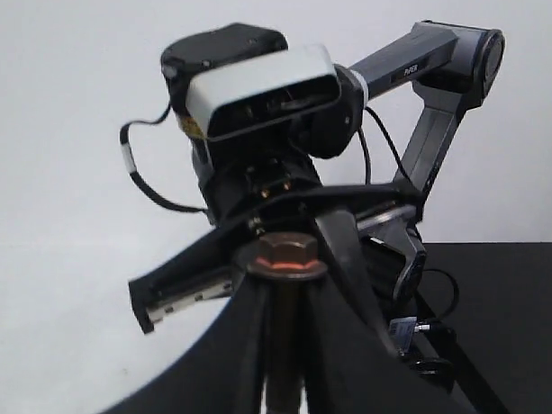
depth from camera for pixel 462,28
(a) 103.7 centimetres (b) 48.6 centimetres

(b) 48.6 centimetres

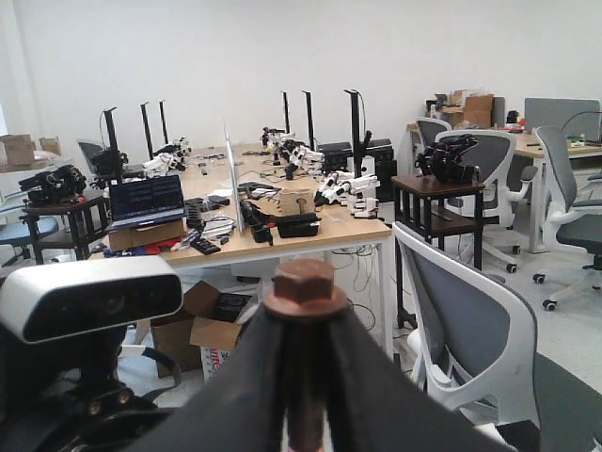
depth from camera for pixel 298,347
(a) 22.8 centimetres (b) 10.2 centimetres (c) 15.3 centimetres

(b) 10.2 centimetres

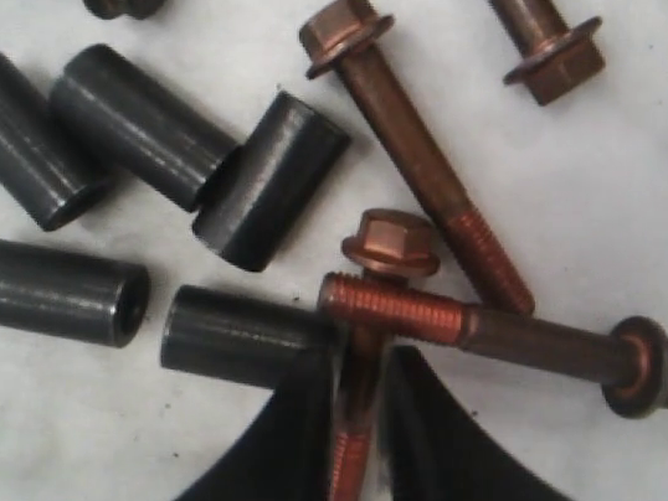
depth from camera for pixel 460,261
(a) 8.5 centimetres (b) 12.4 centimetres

(b) 12.4 centimetres

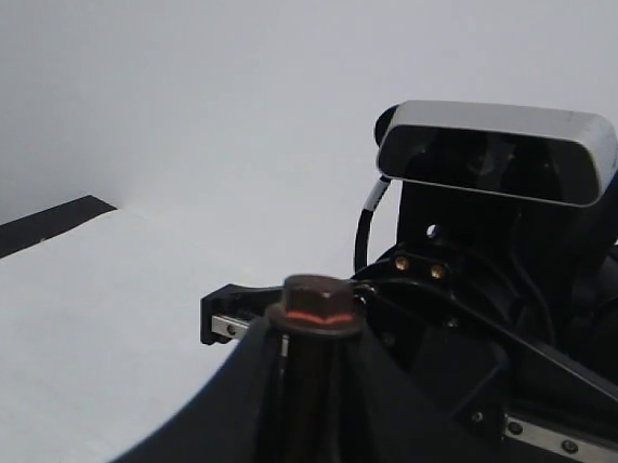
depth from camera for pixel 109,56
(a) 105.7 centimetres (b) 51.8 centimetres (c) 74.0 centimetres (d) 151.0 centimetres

(c) 74.0 centimetres

